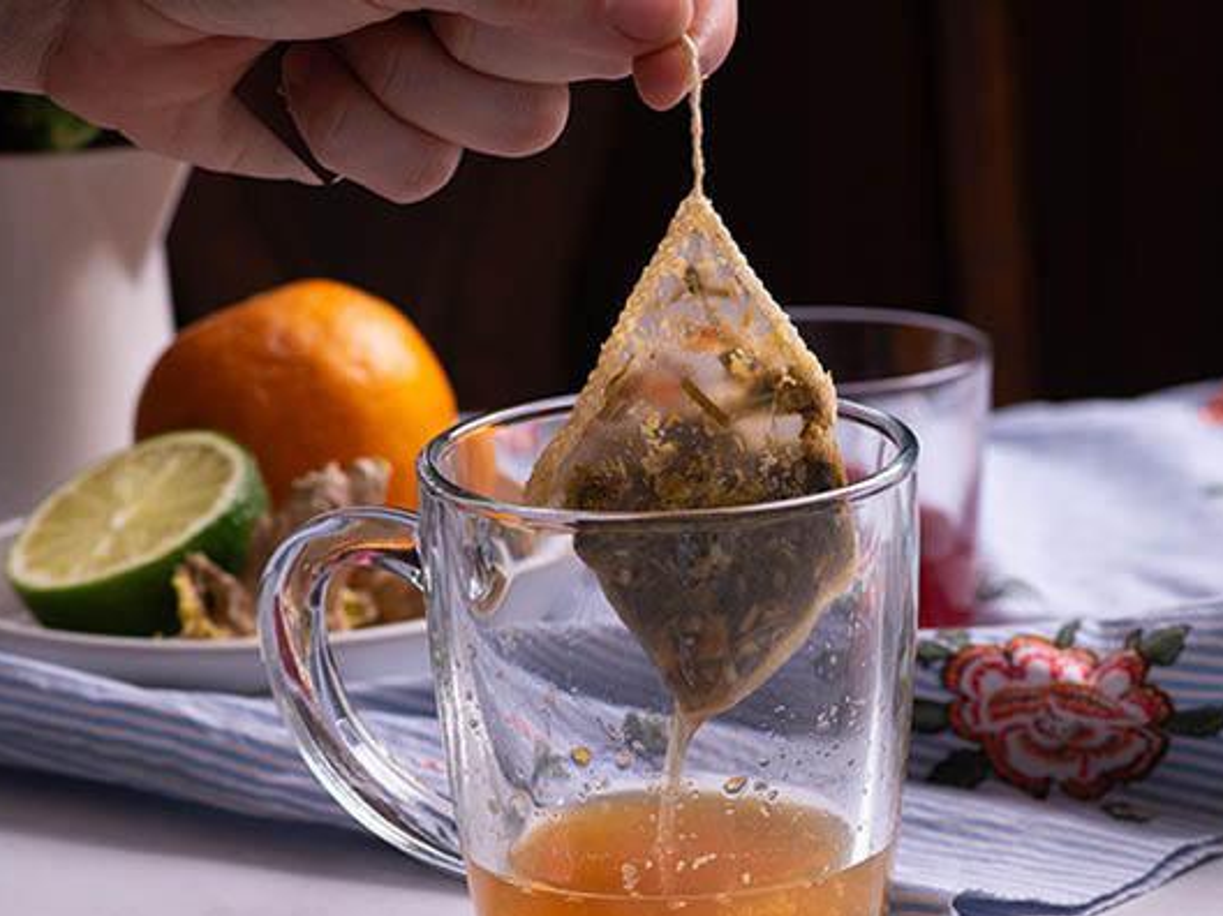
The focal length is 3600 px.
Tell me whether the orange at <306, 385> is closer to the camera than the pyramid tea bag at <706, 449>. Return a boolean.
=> false
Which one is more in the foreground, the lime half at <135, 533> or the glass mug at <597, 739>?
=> the glass mug
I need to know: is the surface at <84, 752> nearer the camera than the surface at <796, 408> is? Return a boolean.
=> false
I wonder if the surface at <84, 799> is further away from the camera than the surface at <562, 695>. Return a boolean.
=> true
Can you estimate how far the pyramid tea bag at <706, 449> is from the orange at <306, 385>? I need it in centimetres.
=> roughly 25.8 cm
